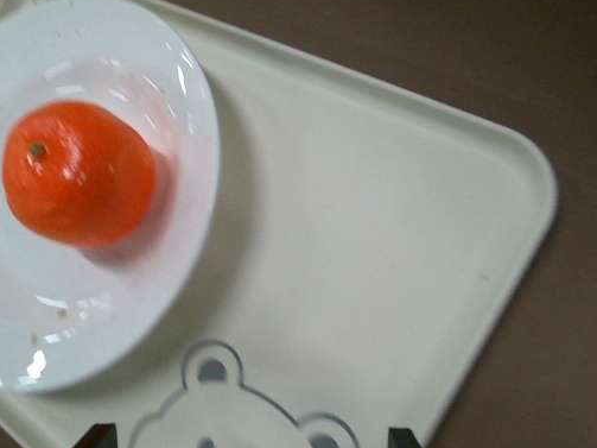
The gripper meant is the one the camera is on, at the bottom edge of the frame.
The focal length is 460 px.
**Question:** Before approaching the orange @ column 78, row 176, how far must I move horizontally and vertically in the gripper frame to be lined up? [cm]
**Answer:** left 8.8 and up 9.8

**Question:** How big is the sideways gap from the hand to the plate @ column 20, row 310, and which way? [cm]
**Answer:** left 15.4

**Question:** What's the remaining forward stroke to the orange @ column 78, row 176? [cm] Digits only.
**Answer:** 6.8

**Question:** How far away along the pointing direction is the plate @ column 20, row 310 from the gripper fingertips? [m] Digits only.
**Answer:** 0.125

